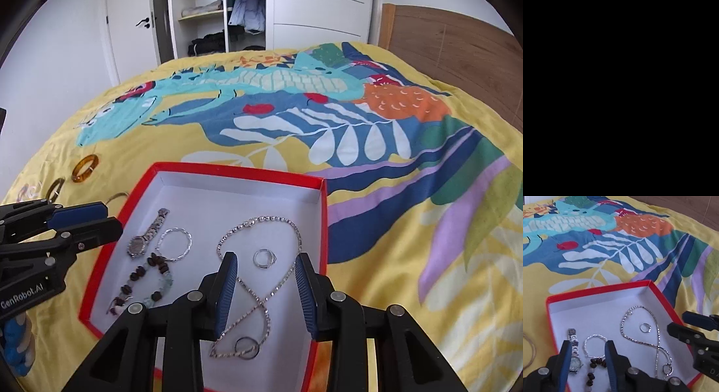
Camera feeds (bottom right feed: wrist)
The camera sees the red box at (656,290) at a depth of 277 millimeters.
The surface at (558,243) is at a depth of 373 millimeters.
The estimated depth of the surface at (624,288) from the camera is 263 millimeters.
The direct distance between the red box at (656,290) and the surface at (582,207) works out to 747 millimeters.
The camera is separated from the surface at (528,284) by 237 millimeters.
As the crow flies, the surface at (558,243) to the surface at (558,230) is 110 millimeters.
From the look of it, the surface at (610,225) is 558 millimeters from the camera.
The camera is separated from the surface at (609,261) by 350 millimeters.
